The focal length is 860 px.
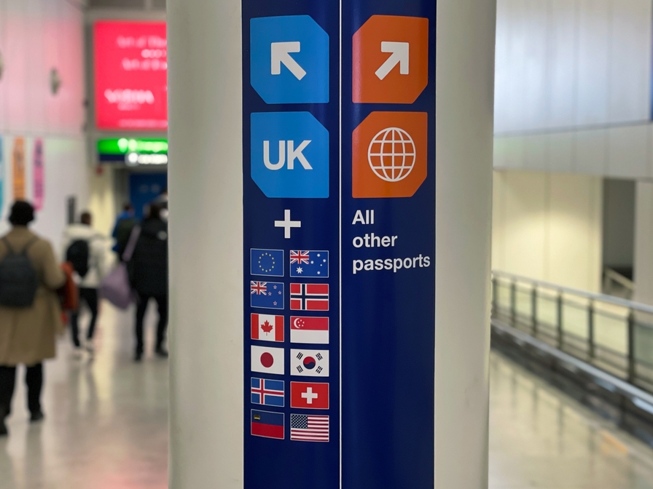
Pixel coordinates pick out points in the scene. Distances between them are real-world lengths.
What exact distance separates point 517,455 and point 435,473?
186 inches

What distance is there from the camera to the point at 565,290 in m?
11.3

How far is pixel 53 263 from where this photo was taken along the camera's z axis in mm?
7347

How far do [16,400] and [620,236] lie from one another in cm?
2215

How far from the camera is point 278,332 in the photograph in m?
2.53

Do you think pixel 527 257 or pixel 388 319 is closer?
pixel 388 319

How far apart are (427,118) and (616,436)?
614 cm

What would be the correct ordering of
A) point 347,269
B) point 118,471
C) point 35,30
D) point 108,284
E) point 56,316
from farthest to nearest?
point 35,30 → point 108,284 → point 56,316 → point 118,471 → point 347,269

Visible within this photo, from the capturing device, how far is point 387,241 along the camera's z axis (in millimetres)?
2500

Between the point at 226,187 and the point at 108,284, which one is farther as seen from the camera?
the point at 108,284

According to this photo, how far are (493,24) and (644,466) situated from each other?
5.24 metres

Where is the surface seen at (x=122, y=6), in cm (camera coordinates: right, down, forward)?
(-450, -524, 1876)

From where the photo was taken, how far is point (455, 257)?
2627mm

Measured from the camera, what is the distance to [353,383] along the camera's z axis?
2544 mm

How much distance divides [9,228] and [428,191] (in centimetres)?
1137

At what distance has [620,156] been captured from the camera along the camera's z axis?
11.0 m

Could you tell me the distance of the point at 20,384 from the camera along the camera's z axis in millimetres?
9467

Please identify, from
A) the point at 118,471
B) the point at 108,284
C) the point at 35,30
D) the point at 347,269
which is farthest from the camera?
the point at 35,30

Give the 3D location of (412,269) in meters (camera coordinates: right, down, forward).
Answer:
(0.26, 0.07, 2.55)

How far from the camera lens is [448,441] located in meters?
2.69

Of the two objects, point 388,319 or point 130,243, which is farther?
point 130,243

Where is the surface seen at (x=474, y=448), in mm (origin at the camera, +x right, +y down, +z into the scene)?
(477, 657, 2762)

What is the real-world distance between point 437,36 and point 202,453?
1483 millimetres
